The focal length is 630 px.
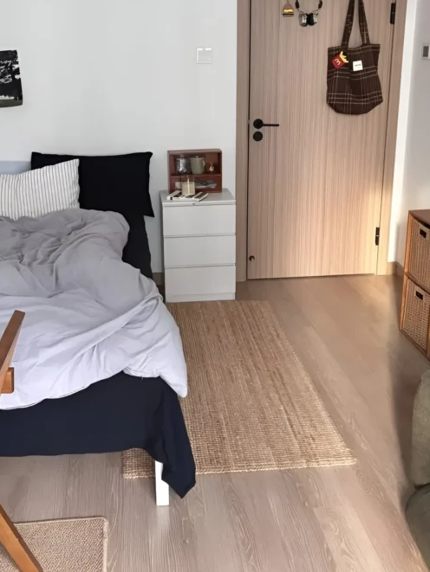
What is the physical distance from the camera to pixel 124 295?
2155 mm

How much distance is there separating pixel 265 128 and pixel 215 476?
2154 mm

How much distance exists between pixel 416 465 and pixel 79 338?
113 cm

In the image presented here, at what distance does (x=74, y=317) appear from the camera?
203cm

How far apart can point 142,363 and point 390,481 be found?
958 millimetres

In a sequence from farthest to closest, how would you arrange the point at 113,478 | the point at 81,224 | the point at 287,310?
the point at 287,310, the point at 81,224, the point at 113,478

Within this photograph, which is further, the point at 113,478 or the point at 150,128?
the point at 150,128

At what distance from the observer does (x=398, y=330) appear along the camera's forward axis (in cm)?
330

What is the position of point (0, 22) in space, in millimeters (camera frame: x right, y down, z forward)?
(-1166, -1437, 3261)

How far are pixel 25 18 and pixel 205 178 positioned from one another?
4.36 ft

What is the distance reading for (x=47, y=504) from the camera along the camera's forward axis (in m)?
2.07

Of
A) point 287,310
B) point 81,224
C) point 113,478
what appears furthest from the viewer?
point 287,310

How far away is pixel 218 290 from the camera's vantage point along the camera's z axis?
361cm

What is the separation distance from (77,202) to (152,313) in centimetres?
145

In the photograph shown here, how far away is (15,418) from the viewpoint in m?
1.86

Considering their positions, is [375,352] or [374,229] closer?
[375,352]

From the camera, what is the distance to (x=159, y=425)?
193 centimetres

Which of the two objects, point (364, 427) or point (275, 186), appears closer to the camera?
point (364, 427)

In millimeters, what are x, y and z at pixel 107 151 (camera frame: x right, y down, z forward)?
(-622, -782, 3579)

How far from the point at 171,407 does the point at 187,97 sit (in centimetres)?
216

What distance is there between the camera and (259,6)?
3413mm

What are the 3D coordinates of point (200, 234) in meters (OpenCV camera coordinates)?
(-0.08, -0.29, 3.46)

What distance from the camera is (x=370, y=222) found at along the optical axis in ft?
12.9
